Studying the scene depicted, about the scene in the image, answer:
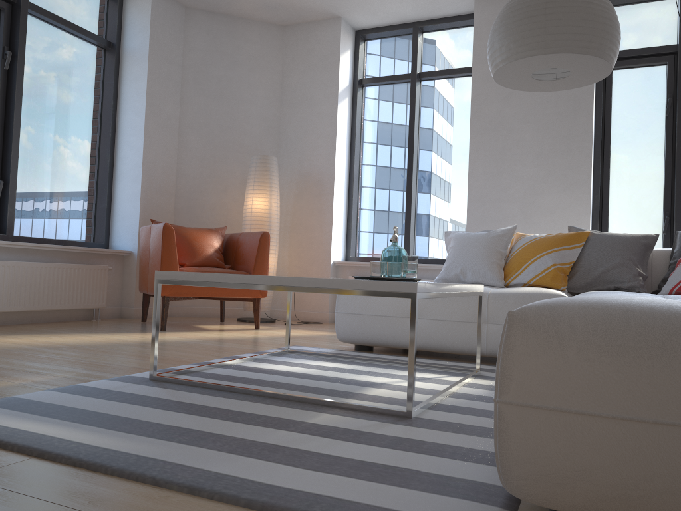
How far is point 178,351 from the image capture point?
10.7 ft

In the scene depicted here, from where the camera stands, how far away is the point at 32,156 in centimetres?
478

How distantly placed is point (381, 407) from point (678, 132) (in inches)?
165

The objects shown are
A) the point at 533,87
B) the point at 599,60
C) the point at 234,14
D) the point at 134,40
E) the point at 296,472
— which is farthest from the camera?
the point at 234,14

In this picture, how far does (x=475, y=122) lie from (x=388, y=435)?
13.2ft

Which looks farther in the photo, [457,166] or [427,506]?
[457,166]

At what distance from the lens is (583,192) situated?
4.78 m

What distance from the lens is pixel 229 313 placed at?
580cm

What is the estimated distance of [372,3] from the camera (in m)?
5.48

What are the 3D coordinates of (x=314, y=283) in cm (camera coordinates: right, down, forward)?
(-9, 10, 206)

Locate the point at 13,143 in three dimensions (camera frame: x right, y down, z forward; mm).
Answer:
(-2488, -853, 4489)

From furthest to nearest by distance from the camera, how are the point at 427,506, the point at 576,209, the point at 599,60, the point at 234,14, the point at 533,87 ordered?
the point at 234,14 → the point at 576,209 → the point at 533,87 → the point at 599,60 → the point at 427,506

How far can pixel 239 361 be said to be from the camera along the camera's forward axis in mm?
2878

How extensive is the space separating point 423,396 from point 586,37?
1672 millimetres

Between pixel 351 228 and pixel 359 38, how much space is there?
1957mm

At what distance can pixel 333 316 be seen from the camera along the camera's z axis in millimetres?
5750

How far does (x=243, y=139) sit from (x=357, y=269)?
1729mm

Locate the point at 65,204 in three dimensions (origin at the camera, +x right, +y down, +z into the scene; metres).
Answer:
(-2.37, -0.44, 5.08)

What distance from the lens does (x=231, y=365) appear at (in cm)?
278

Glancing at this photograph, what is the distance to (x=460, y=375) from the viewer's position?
2.78 meters

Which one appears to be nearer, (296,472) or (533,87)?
(296,472)

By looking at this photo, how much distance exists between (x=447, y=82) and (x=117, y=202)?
3330mm

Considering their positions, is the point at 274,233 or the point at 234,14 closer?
the point at 274,233
